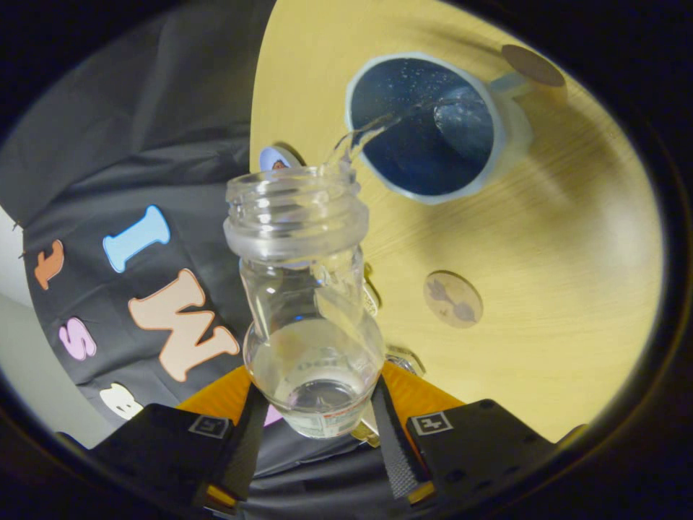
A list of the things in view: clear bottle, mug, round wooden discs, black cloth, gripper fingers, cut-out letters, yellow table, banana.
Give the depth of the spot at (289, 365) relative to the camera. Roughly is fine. about 89 mm
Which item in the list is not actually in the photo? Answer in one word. Banana
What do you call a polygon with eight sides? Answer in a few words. An octagon
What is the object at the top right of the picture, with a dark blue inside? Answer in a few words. A mug with a handle
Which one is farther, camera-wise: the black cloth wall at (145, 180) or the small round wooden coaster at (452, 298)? the black cloth wall
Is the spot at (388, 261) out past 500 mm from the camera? no
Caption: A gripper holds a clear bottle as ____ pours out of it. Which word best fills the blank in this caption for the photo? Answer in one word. Water
